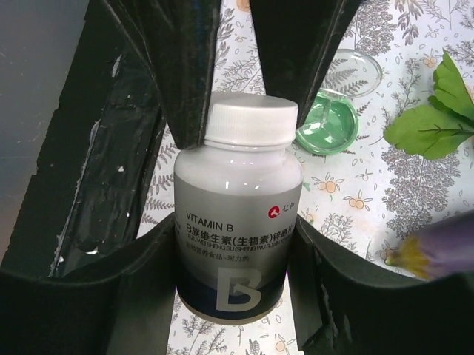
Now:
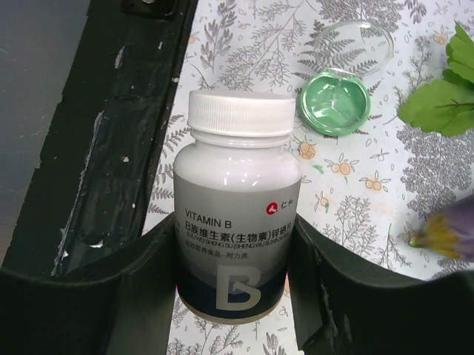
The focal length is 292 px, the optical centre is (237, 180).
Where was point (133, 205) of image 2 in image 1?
[127, 215]
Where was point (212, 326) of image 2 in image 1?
[199, 332]
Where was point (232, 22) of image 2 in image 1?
[229, 35]
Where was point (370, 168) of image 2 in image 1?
[354, 187]
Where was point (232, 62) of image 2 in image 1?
[227, 76]
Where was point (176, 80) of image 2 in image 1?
hidden
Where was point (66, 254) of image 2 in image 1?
[62, 260]
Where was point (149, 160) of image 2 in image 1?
[144, 170]
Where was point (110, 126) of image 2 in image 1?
[106, 135]
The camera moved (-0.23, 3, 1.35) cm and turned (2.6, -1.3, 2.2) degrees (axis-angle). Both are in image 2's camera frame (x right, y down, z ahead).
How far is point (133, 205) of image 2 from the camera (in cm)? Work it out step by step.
Same point in image 1: (127, 215)
Lens distortion: small
With the camera's turn undone = (127, 215) rotated by (-2.6, 1.3, -2.2) degrees = (135, 232)
Parallax in y = 232 − 205 = 27 px
Pixels from centre = 232 − 180 = 52 px
Depth = (focal length × move down − pixels from centre × move ahead) / parallax = (292 × 3 − 52 × 1.35) / 27 = (876 − 70.2) / 27 = 805.8 / 27 = 29.8 cm
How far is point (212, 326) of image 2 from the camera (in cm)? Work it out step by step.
Same point in image 1: (199, 332)
Lens distortion: small
With the camera's turn undone = (199, 332) rotated by (-2.6, 1.3, -2.2) degrees = (211, 350)
Parallax in y = 350 − 326 = 24 px
Pixels from centre = 350 − 180 = 170 px
Depth = (focal length × move down − pixels from centre × move ahead) / parallax = (292 × 3 − 170 × 1.35) / 24 = (876 − 229.5) / 24 = 646.5 / 24 = 26.9 cm
